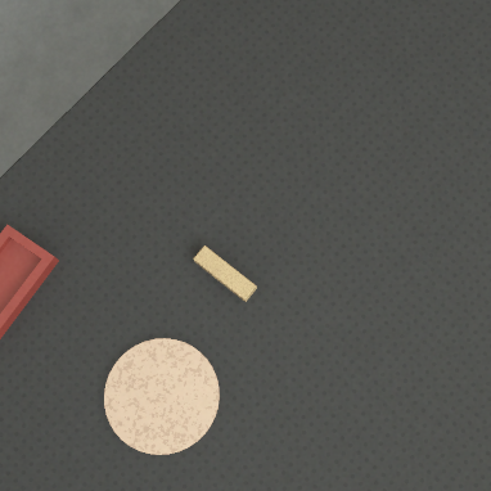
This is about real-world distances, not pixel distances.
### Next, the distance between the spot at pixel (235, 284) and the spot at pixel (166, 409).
0.126 meters

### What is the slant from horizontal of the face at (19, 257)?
0 deg

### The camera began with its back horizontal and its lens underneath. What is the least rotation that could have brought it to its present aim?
14 deg

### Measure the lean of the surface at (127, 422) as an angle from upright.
90 deg

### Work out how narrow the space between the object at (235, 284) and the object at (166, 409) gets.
0.060 meters

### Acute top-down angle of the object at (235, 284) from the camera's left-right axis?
39 deg

